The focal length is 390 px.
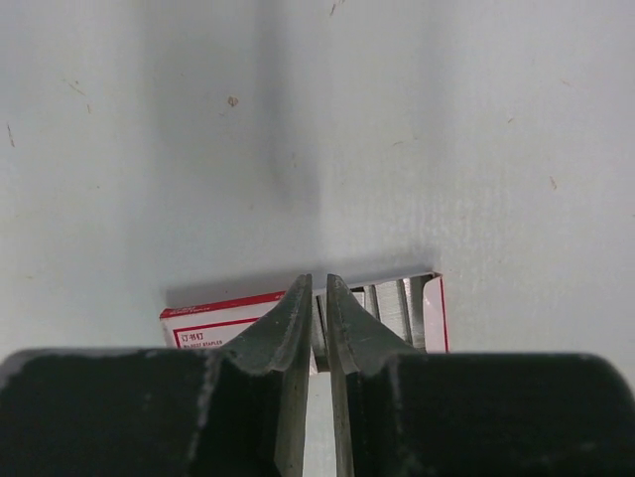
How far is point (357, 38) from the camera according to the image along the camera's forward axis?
0.16m

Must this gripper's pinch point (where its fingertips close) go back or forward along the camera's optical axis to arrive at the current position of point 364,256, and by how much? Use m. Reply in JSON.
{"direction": "forward", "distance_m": 0.026}

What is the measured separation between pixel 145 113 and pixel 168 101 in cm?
1.2

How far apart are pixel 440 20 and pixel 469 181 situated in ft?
0.22

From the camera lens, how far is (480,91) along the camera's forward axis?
0.525 ft

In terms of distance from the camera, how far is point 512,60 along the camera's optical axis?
0.515 ft

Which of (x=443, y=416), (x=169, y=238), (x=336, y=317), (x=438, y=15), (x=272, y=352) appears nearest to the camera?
(x=443, y=416)

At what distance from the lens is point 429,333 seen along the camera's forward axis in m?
0.18

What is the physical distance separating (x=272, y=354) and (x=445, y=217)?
118mm

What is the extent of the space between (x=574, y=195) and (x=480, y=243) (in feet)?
0.15

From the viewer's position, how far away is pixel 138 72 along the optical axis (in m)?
0.17

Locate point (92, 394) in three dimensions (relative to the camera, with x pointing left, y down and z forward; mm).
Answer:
(19, 13, 32)

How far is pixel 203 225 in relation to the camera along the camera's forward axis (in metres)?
0.18

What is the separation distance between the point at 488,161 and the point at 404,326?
0.08 m

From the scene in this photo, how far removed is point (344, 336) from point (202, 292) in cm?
11.2

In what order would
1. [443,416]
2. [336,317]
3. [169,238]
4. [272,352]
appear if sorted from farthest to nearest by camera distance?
[169,238] > [336,317] > [272,352] > [443,416]

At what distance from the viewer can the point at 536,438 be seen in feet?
0.10

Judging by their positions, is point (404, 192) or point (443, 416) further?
point (404, 192)

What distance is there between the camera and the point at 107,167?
17.4cm

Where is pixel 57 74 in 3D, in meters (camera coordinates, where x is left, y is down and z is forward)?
(0.116, -0.073, 0.168)

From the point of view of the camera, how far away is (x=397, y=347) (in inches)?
3.20

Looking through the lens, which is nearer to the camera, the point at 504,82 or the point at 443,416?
the point at 443,416

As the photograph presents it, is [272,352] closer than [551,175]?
Yes

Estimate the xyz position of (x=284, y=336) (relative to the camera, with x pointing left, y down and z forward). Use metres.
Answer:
(0.009, 0.022, 0.088)

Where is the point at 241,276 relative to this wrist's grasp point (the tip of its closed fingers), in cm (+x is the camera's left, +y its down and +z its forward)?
(3.6, 0.0, 3.1)

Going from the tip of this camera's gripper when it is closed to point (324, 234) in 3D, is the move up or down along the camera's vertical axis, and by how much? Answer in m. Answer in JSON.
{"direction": "up", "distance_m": 0.020}

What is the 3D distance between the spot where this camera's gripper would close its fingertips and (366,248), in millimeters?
36
